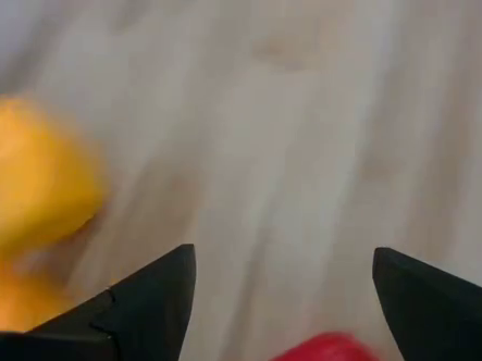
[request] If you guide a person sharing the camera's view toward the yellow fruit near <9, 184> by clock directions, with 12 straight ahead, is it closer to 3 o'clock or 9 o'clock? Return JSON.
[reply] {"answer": "9 o'clock"}
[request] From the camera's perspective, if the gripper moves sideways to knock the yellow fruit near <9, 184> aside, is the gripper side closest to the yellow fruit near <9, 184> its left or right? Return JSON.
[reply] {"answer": "left"}
